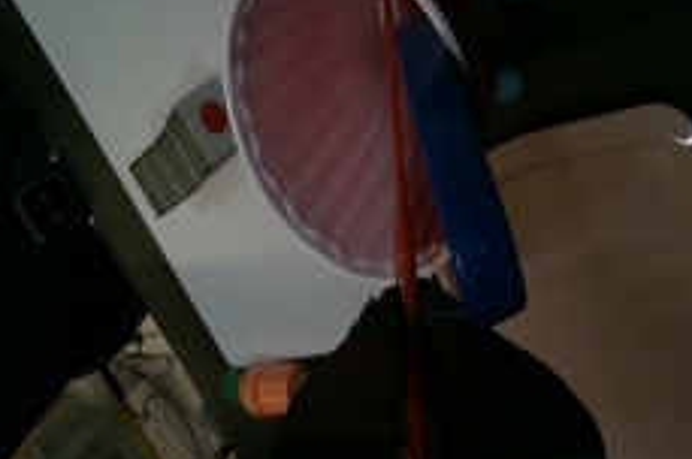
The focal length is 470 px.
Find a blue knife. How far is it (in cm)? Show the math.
Location: (454, 170)
Edge pixels: (417, 26), (501, 319)
Size in pixels = sqrt((501 - 417)^2 + (319 - 26)^2) = 305 px
Real size ≈ 7.6 cm
Depth = focal length * real size / size in pixels = 470 * 7.6 / 305 = 11.7 cm
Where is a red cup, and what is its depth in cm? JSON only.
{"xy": [312, 110], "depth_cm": 21.5}
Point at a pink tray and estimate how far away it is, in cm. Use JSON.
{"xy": [648, 321], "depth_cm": 26.4}
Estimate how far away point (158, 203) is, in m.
0.36
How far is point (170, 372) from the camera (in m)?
2.21
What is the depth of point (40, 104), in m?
0.46
